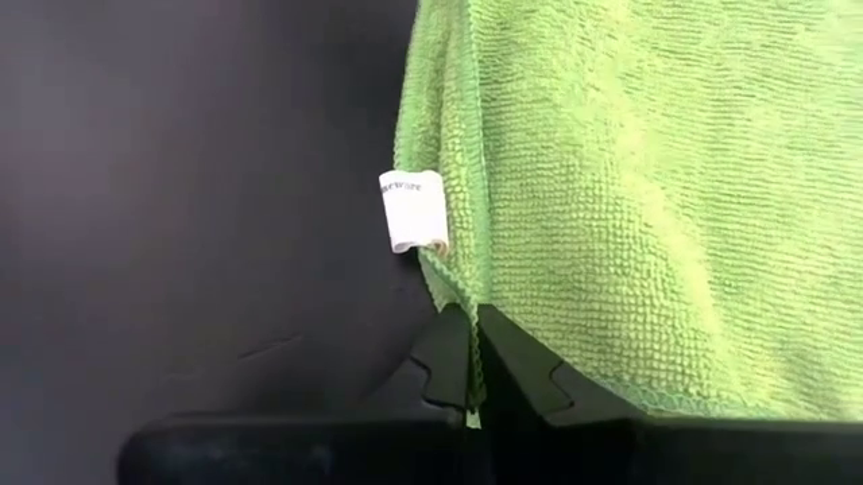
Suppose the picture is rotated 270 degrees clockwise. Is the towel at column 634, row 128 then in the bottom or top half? top
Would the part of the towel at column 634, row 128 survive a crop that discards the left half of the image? yes
